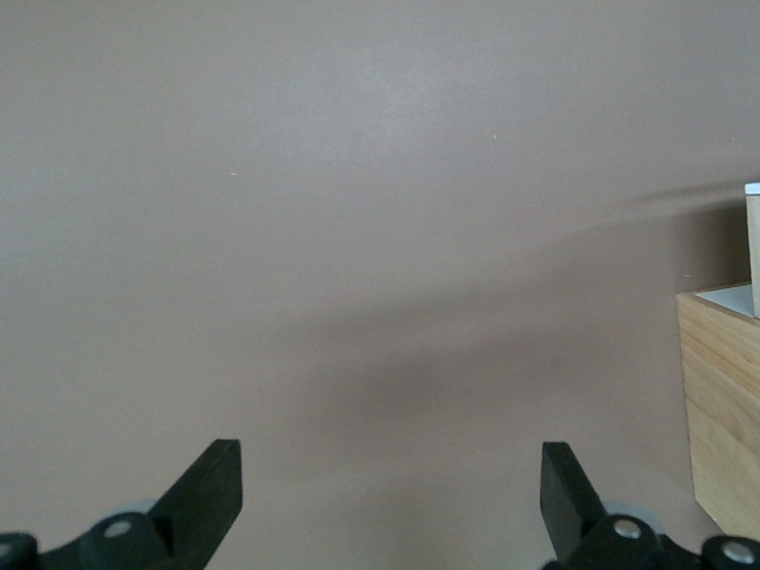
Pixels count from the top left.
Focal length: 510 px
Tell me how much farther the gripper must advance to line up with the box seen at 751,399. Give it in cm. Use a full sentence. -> The box seen at 751,399 lies ahead of the gripper tips, along the gripper axis, by 30 cm.
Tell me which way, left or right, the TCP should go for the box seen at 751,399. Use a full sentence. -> Horizontally, the box seen at 751,399 is offset from the gripper to the right.
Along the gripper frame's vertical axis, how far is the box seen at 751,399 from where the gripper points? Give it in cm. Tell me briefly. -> You'd move 9 cm down.
